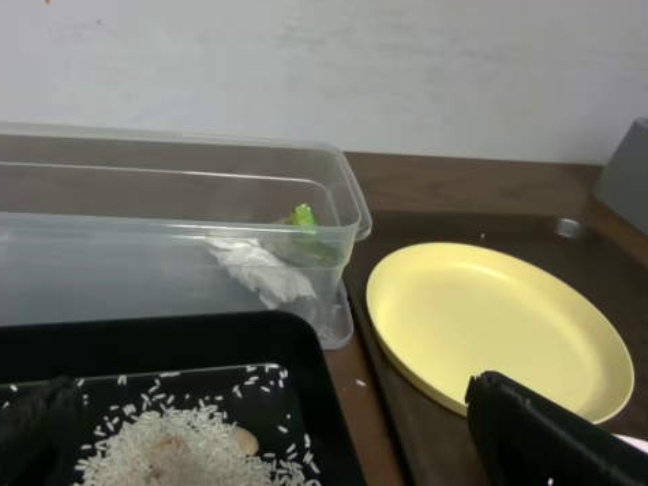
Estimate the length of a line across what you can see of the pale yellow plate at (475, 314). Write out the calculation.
Real size ~ 17.4 cm
Edges: (374, 323), (621, 339)
Apparent size = sqrt((621 - 374)**2 + (339 - 323)**2) = 248 px
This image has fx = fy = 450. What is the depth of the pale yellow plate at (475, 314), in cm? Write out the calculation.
Distance from the camera = focal length * real size / apparent size = 450 * 17.4 / 248 = 31.6 cm
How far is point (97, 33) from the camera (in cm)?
50.0
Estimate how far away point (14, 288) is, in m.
0.27
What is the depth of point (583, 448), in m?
0.06
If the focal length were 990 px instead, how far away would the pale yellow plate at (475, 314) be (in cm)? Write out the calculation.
Distance from the camera = focal length * real size / apparent size = 990 * 17.4 / 248 = 69.5 cm
